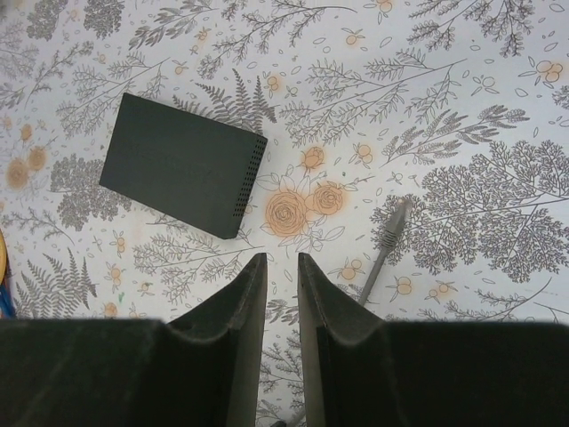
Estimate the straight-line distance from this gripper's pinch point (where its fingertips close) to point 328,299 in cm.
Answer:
5.6

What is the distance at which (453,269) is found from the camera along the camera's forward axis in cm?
27.7

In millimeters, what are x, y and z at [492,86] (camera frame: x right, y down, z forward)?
(160, -101, 266)

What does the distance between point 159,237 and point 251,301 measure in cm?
30.2

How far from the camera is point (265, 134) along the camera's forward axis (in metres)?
0.328

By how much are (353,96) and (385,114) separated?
0.105ft

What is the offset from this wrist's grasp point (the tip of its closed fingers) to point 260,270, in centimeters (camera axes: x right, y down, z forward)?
(-0.7, 0.0, -2.6)

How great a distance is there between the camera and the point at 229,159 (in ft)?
1.025

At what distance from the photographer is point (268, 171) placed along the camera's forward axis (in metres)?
0.327

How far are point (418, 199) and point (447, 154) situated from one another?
1.66 inches

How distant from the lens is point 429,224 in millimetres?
282

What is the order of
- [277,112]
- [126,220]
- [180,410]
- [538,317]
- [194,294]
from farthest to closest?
[126,220], [194,294], [277,112], [538,317], [180,410]

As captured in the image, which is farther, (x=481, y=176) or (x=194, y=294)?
(x=194, y=294)

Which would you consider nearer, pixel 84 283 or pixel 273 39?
pixel 273 39

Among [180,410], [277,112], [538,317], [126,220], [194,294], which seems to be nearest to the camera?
[180,410]

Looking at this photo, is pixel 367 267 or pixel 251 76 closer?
pixel 367 267

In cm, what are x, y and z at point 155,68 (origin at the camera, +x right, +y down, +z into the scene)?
(-13.8, -15.9, 36.9)

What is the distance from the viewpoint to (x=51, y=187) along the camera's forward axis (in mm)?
421

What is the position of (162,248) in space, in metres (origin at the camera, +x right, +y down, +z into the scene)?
(-0.129, 0.033, 0.368)

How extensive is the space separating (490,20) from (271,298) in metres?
0.291

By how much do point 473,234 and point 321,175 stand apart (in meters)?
0.132

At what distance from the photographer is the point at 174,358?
0.037 metres

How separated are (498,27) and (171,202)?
310 millimetres

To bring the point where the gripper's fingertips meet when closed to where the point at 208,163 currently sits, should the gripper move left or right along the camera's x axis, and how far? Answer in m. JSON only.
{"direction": "left", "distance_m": 0.068}

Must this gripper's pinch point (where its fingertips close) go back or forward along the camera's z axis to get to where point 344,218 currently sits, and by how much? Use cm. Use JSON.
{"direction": "forward", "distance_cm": 15.6}

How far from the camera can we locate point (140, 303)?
379 mm

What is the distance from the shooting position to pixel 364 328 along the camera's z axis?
0.241ft
